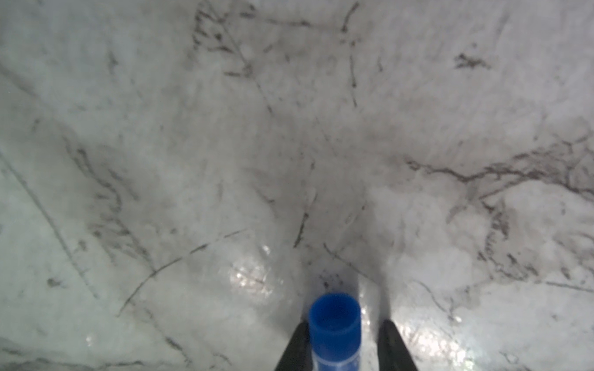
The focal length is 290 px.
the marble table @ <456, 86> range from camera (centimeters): 7
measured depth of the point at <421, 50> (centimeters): 7
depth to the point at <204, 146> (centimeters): 8
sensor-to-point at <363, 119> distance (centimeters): 7
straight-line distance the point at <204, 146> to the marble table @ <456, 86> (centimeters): 7
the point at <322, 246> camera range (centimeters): 9
